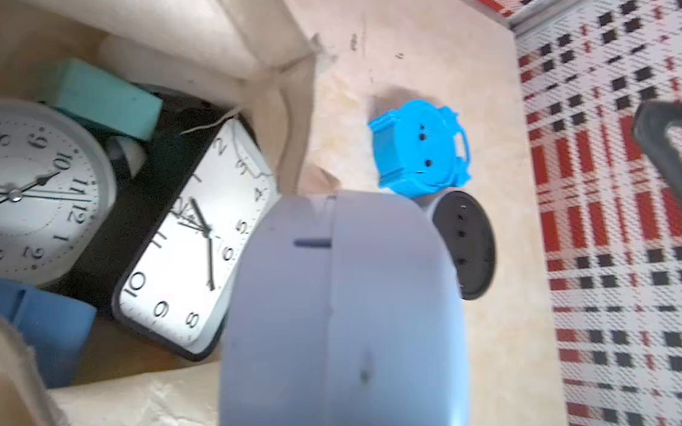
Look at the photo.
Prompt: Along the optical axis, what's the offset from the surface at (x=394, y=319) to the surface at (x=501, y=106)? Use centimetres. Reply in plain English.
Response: Subtracting the depth of the surface at (x=394, y=319) from that of the surface at (x=501, y=106) gives 61.3 centimeters.

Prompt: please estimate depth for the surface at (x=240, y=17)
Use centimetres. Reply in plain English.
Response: The z-distance from the camera to the surface at (x=240, y=17) is 17.7 centimeters.

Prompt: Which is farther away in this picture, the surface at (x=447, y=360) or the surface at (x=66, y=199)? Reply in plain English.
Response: Of the pair the surface at (x=447, y=360) and the surface at (x=66, y=199), the one farther out is the surface at (x=66, y=199).

